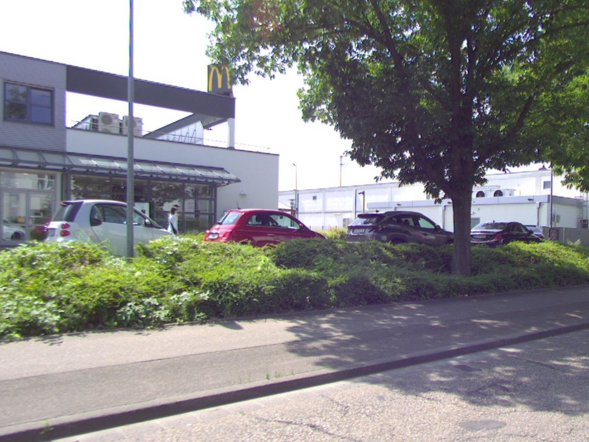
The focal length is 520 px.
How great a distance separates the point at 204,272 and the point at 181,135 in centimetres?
1932

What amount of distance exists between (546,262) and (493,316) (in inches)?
270

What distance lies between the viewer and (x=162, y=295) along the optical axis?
8331 millimetres

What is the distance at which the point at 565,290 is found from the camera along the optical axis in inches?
516

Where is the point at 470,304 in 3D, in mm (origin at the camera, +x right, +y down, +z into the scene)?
(3636, 1660, 10321)

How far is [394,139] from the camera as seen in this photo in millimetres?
14117

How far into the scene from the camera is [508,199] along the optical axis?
138 ft

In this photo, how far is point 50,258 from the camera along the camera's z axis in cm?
853

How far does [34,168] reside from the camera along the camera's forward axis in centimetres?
2316

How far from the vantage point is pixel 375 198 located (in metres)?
64.2

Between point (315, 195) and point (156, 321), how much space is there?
66.9 m

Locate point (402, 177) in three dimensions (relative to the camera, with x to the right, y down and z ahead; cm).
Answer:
(308, -118, 1445)

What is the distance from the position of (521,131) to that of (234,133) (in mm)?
16952

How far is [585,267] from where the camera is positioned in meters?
15.7

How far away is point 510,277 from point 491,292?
0.96 m

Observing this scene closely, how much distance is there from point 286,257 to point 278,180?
18.6 m

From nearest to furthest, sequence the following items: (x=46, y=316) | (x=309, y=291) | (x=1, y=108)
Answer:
(x=46, y=316) → (x=309, y=291) → (x=1, y=108)

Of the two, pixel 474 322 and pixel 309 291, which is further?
pixel 309 291

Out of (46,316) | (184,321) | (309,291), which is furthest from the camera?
(309,291)

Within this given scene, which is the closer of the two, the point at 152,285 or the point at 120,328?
the point at 120,328

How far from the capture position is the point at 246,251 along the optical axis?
10767mm

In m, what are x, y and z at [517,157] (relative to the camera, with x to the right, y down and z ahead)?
(6.48, -1.78, 14.47)
